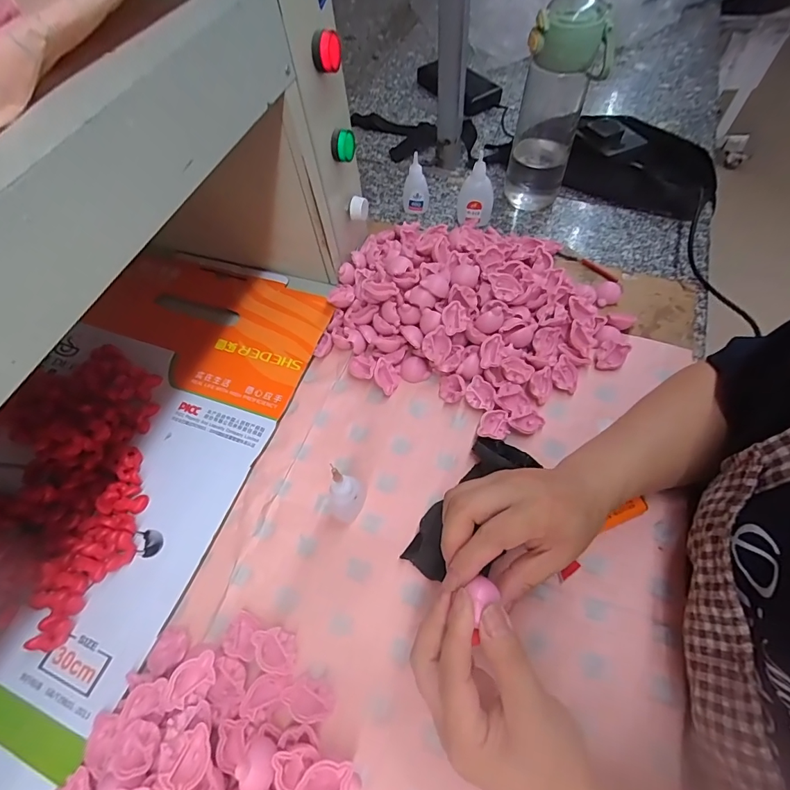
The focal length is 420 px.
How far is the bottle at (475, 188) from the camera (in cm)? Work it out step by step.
Opposite edges: (480, 158), (475, 224)
Real size ~ 8.3 cm
Apparent size = sqrt((480 - 475)**2 + (224 - 158)**2) = 66 px
Distance = focal length * real size / apparent size = 420 * 8.3 / 66 = 52.8 cm
